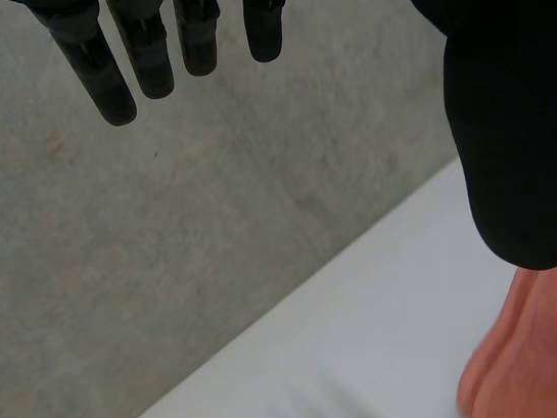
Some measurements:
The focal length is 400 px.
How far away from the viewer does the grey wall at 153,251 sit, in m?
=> 0.631 metres
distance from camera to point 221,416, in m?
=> 0.466 metres
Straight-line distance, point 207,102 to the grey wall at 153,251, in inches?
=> 10.1 inches
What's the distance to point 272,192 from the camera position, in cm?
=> 69.1 centimetres
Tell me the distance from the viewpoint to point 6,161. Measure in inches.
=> 22.6 inches
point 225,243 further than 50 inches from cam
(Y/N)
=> N
